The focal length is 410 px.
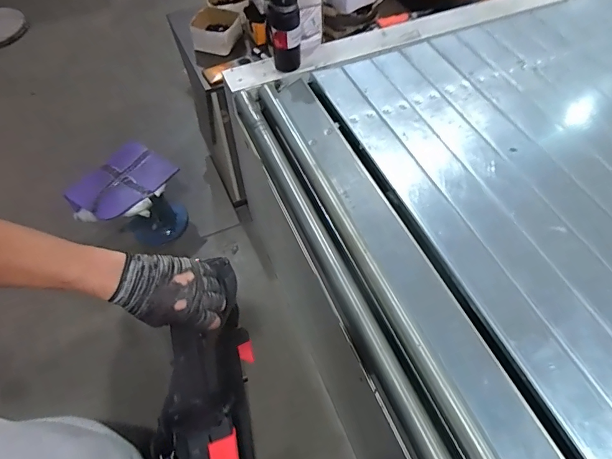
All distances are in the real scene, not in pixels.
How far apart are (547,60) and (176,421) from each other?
4.389ft

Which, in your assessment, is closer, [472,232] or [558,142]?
[472,232]

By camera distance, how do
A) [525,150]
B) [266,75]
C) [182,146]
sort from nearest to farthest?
[525,150]
[266,75]
[182,146]

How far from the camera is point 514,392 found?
718mm

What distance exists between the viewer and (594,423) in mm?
662

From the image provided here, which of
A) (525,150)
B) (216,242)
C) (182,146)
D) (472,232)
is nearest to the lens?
(472,232)

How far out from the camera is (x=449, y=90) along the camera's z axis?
1.141 m

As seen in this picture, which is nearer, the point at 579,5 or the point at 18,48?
the point at 579,5

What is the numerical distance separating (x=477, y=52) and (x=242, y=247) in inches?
43.35

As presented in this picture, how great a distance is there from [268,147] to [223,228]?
0.784 meters

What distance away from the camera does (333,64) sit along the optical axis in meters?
1.197

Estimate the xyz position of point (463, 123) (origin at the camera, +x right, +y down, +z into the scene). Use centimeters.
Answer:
(40.7, -27.4, 104.7)

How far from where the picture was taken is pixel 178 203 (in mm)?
1755

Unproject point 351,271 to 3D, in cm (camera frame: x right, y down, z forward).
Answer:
(9.2, 8.6, 82.7)

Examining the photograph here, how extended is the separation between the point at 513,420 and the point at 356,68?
3.185 feet

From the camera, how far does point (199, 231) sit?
171.6 centimetres

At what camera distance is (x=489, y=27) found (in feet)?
4.195

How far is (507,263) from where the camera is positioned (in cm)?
83.0

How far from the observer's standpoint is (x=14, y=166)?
182.7 centimetres

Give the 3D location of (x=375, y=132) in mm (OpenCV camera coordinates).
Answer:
(181, -252, 1050)

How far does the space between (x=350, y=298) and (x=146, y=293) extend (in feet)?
1.395

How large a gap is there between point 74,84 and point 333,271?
1769mm
